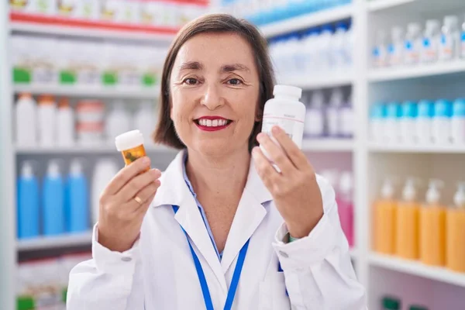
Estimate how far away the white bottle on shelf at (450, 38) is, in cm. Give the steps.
Opposite edges: (449, 15), (448, 60)
Physical span ≈ 20.6 cm
Span in the image = sqrt((449 - 448)^2 + (60 - 15)^2) = 45 px
Focal length ≈ 470 px
Distance = focal length * physical span / span in the image = 470 * 20.6 / 45 = 215.2 cm
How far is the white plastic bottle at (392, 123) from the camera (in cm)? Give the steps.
Opposite edges: (393, 102), (391, 145)
Physical span ≈ 21.7 cm
Span in the image = sqrt((393 - 391)^2 + (145 - 102)^2) = 43 px
Distance = focal length * physical span / span in the image = 470 * 21.7 / 43 = 237.2 cm
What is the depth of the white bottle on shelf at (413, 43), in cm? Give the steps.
Opposite edges: (413, 22), (410, 64)
Physical span ≈ 20.7 cm
Span in the image = sqrt((413 - 410)^2 + (64 - 22)^2) = 42 px
Distance = focal length * physical span / span in the image = 470 * 20.7 / 42 = 231.6 cm
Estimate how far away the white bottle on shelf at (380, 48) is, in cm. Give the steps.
Opposite edges: (379, 29), (379, 67)
Physical span ≈ 19.9 cm
Span in the image = 67 - 29 = 38 px
Distance = focal length * physical span / span in the image = 470 * 19.9 / 38 = 246.1 cm
